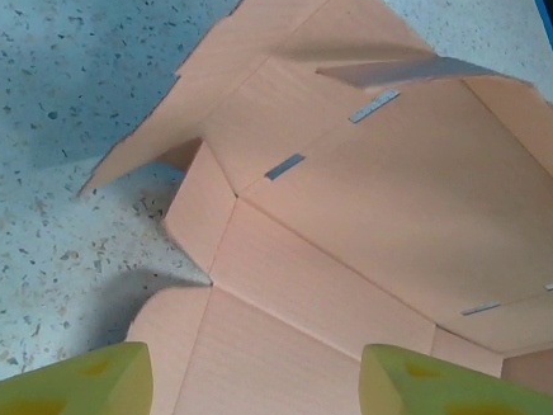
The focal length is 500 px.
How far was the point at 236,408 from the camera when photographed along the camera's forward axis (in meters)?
0.196

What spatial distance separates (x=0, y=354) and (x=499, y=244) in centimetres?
19.5

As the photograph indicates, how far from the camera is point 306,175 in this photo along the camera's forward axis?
201mm

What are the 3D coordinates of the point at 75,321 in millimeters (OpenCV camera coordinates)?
(-68, 38, 164)

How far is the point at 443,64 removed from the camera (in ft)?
0.482

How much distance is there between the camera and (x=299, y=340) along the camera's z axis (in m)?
0.224

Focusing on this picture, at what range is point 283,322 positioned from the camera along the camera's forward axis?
0.220 metres

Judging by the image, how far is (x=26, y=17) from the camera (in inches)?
6.93

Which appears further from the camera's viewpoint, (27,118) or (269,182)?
(269,182)

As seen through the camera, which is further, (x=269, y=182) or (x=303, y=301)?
(x=303, y=301)

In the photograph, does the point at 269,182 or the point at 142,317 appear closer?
the point at 142,317

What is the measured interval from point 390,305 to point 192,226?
129 millimetres

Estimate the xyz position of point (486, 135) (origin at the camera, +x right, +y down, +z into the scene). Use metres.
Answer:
(0.072, -0.025, 0.172)

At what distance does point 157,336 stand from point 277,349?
0.195 ft

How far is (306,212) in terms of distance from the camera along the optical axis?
0.221 m

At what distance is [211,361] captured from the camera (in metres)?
0.193

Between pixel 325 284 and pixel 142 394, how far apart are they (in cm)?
15.8
